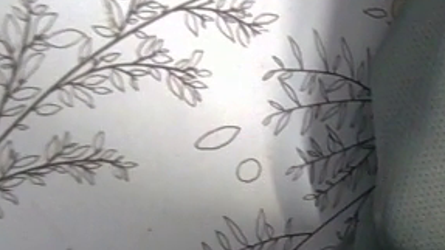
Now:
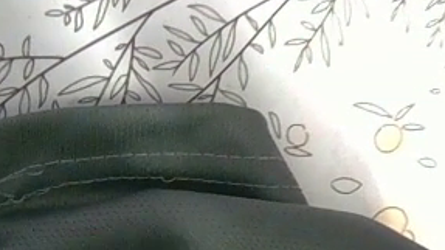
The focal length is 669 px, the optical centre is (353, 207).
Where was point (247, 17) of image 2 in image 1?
hidden
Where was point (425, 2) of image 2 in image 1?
out of view
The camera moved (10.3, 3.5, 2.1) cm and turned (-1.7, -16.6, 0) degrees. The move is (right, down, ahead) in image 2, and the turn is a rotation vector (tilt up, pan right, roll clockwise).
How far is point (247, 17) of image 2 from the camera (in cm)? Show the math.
Same point in image 1: hidden, so can't triangulate
Depth by eye ≈ 16.2 cm
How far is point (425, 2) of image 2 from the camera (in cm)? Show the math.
Same point in image 1: out of view, so can't triangulate
Depth by eye ≈ 18.0 cm
